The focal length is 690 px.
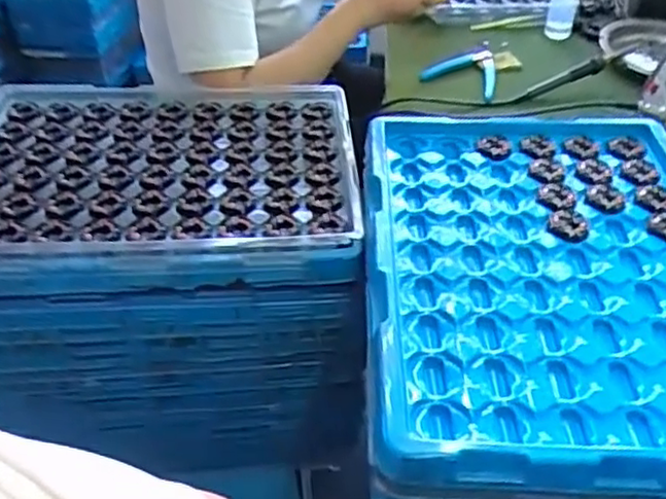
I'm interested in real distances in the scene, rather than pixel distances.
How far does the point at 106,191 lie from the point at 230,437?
28.3cm

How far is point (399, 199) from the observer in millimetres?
580

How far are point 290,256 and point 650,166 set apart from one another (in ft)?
1.053

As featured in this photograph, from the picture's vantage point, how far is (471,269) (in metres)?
0.514

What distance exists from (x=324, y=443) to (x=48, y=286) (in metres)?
0.353

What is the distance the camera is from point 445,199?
1.911 ft

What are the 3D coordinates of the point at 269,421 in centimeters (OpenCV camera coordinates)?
(-6.6, 17.7, 71.0)

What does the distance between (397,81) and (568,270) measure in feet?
1.463

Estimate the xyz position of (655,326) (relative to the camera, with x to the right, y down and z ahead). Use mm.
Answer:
(220, 53, 475)

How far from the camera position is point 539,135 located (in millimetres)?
645

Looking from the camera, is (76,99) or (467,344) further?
(76,99)

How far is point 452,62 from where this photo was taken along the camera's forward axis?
2.963 feet

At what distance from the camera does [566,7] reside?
0.986 metres

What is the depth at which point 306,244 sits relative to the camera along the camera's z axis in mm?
564

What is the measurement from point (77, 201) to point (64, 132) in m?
0.117

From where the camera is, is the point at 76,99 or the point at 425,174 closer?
the point at 425,174

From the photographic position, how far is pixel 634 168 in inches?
23.75

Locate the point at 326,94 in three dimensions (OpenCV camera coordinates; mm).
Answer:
(-7, -170, 755)

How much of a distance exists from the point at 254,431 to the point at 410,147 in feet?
1.089

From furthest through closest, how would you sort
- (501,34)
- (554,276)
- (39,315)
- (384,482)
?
(501,34) > (39,315) > (554,276) > (384,482)

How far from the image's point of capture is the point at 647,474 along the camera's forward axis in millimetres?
380

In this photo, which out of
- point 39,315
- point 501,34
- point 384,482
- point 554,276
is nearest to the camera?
point 384,482

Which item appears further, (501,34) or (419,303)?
(501,34)
